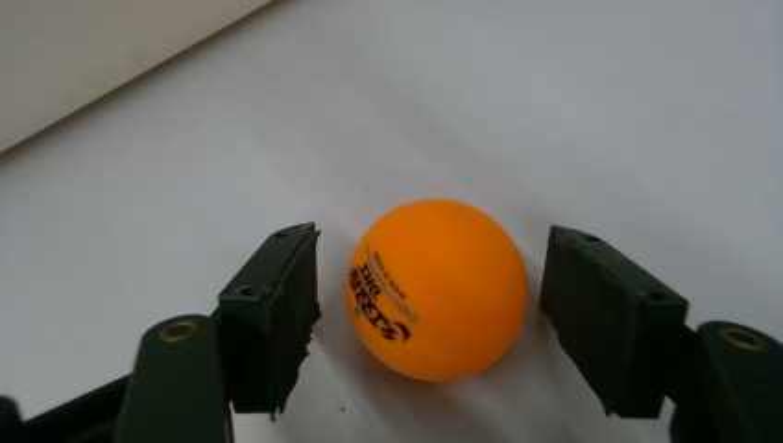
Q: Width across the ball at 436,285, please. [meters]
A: 0.038 meters
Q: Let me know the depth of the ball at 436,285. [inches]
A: 3.0 inches
